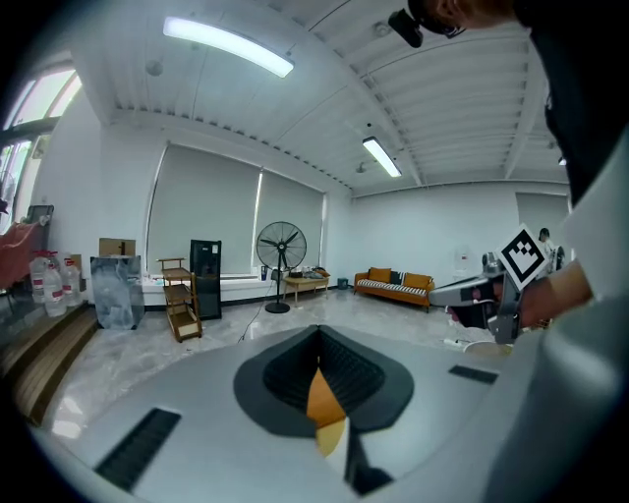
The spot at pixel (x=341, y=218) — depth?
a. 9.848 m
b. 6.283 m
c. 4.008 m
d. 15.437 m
c
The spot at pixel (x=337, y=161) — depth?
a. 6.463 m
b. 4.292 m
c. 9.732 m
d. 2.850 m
d
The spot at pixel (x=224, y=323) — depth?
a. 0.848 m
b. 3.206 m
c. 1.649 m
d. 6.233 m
c
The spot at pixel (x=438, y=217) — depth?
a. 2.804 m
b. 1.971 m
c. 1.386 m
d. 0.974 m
a
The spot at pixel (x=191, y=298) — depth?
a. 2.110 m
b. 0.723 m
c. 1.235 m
c
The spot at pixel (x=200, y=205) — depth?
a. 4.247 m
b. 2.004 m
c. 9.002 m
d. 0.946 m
b
